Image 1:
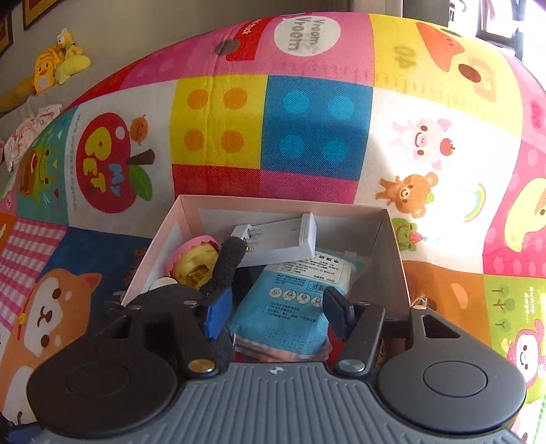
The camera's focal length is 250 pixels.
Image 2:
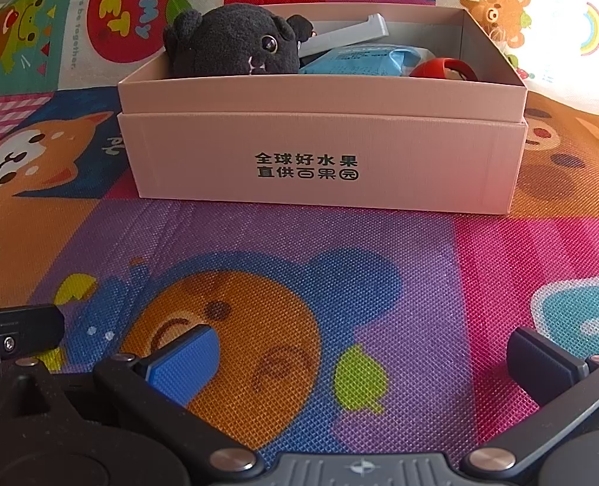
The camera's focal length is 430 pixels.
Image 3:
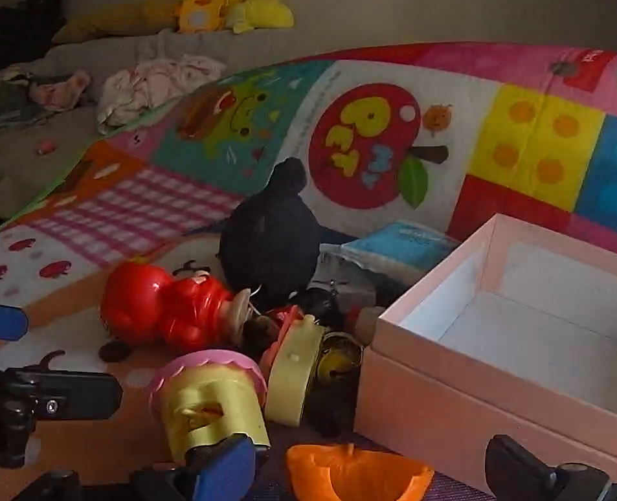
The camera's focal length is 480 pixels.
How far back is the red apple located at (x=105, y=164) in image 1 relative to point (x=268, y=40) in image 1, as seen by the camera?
Approx. 5.1 cm.
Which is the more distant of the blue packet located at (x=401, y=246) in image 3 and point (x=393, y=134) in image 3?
Point (x=393, y=134) in image 3.
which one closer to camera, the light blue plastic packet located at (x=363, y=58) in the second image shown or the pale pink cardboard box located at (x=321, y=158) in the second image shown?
The pale pink cardboard box.
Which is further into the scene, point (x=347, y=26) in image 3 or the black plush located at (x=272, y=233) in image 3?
Point (x=347, y=26) in image 3.
